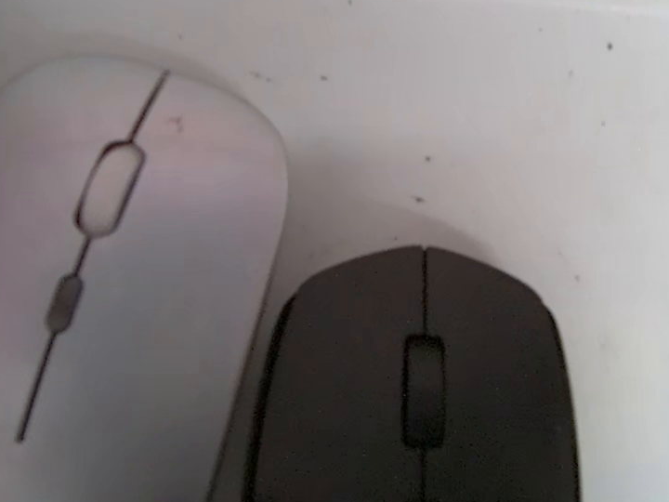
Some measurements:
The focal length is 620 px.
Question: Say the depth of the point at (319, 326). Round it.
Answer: 11 centimeters

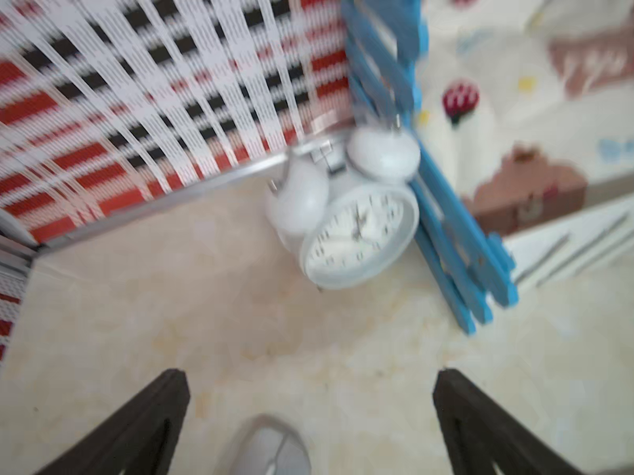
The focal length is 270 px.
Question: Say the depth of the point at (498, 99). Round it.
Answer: 22 centimeters

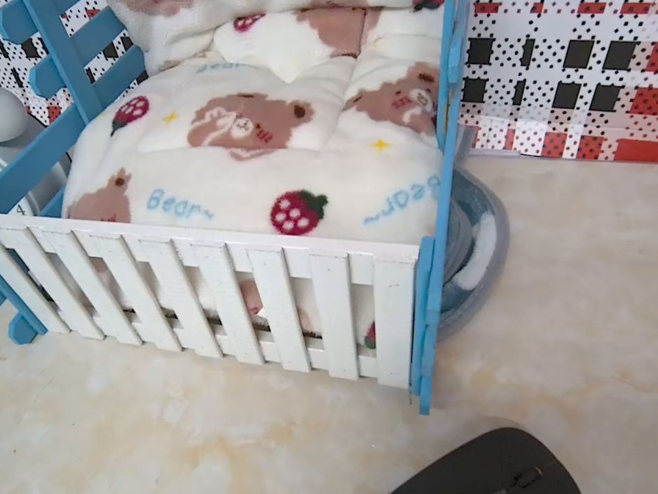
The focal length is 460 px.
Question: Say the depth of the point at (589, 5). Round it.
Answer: 40 centimeters

